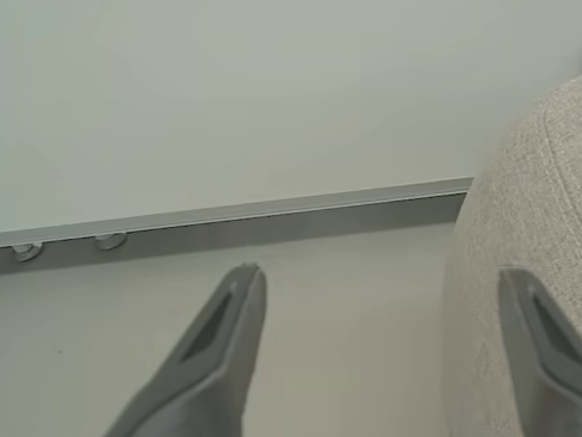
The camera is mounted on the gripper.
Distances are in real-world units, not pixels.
<question>Next, the distance between the point at (383, 217) and the point at (44, 214).</question>
<answer>15.0 inches</answer>
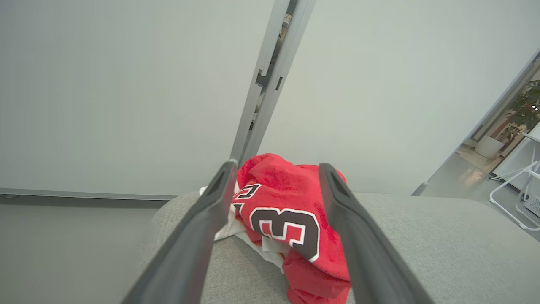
<question>Next, the distance between the numbered garment located at (278, 219) and the point at (222, 107).</question>
<answer>15.5 inches</answer>
